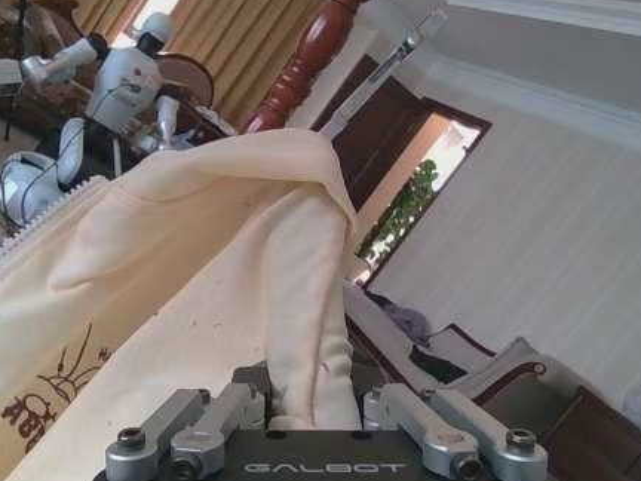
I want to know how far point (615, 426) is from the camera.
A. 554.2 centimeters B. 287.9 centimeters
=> B
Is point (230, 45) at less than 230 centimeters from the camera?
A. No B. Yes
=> A
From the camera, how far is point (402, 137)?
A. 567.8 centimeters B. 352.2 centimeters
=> A
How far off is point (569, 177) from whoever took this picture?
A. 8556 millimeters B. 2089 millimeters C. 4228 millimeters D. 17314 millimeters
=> C
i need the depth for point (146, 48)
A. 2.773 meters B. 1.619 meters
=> A
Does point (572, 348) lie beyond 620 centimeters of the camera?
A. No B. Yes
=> A
